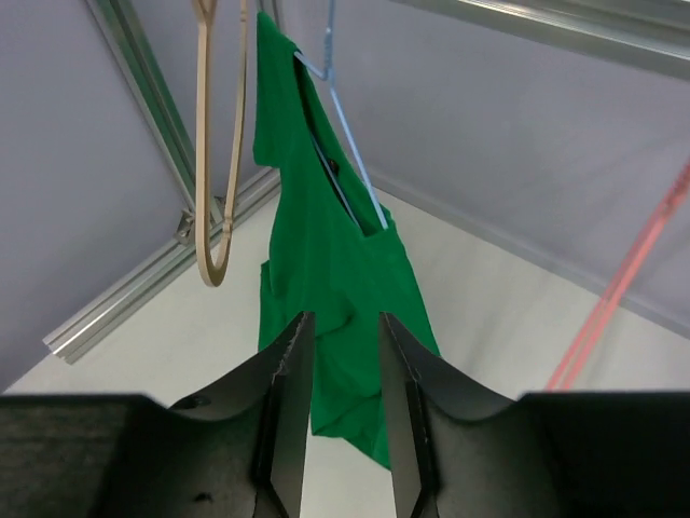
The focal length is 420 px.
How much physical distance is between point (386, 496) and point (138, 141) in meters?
0.57

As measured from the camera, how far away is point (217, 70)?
667 mm

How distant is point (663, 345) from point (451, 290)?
1.035 feet

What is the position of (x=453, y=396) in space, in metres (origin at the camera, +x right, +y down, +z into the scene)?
(0.018, 0.024, 0.075)

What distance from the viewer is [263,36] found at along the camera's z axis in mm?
392

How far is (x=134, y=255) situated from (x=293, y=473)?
2.254ft

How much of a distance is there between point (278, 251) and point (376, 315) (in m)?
0.19

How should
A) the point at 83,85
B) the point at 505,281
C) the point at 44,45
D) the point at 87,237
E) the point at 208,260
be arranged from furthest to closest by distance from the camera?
the point at 505,281, the point at 87,237, the point at 83,85, the point at 44,45, the point at 208,260

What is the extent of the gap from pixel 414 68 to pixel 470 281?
33.7 cm

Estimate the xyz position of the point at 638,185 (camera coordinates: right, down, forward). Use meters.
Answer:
(0.372, -0.101, 0.537)

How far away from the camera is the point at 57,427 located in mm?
32

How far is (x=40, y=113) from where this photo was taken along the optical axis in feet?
1.55

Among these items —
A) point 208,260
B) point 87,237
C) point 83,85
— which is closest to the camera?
point 208,260

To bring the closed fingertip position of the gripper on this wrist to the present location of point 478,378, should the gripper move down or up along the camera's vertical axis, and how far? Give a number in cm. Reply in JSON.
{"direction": "down", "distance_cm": 14.2}

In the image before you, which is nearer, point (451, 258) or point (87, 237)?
point (87, 237)

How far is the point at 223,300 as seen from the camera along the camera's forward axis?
673 millimetres

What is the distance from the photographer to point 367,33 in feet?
2.04

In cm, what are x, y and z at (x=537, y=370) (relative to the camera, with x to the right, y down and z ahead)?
(26.7, 15.2, 59.6)

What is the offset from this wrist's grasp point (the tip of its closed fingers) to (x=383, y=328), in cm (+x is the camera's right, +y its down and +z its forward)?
(1.2, 0.0, -2.1)

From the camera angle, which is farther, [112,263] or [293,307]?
[112,263]

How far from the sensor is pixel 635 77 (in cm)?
45.6

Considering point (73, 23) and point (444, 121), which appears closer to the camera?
point (73, 23)

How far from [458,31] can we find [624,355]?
0.51 m

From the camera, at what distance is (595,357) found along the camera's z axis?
1.984 feet

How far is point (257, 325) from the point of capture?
0.65m

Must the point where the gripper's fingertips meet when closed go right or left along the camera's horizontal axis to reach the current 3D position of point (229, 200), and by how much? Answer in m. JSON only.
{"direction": "left", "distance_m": 0.111}

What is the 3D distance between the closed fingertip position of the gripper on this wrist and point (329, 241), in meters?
0.29
